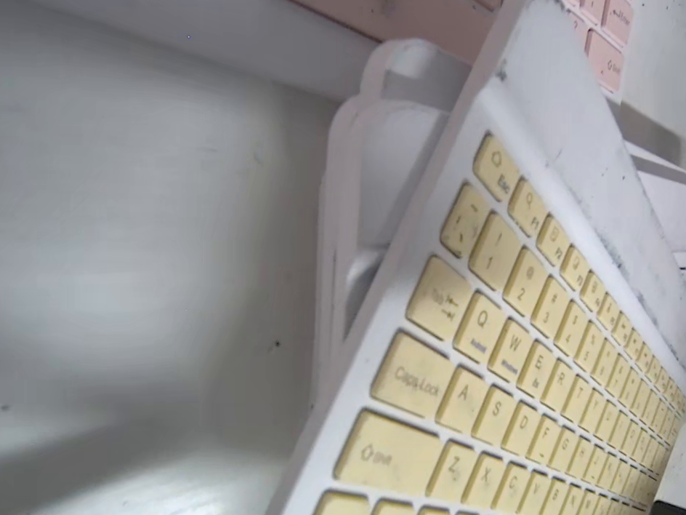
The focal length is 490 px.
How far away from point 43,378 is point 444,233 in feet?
0.26

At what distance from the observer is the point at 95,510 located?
11.1 cm

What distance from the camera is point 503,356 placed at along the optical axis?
0.12m

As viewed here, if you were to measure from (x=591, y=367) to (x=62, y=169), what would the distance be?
0.14 m

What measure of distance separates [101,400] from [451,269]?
0.07 meters

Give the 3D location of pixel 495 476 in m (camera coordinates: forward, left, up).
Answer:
(0.122, -0.041, -0.055)

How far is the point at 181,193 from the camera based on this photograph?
0.11 meters

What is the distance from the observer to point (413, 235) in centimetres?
9.3

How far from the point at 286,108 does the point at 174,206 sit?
3.2 centimetres

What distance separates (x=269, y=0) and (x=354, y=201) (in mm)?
44

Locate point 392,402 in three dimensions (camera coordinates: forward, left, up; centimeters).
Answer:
(9.5, -1.0, -2.7)

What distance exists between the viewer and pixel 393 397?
95 millimetres

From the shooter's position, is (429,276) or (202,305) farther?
(202,305)

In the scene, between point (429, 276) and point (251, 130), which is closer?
point (429, 276)

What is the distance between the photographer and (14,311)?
0.10 m

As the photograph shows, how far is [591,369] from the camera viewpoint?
0.483 ft

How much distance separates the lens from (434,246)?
9.6cm

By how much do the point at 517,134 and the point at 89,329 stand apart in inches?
3.70

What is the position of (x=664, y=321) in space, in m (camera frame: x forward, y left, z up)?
(0.182, -0.136, -0.024)

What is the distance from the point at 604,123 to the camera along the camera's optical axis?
0.408 feet
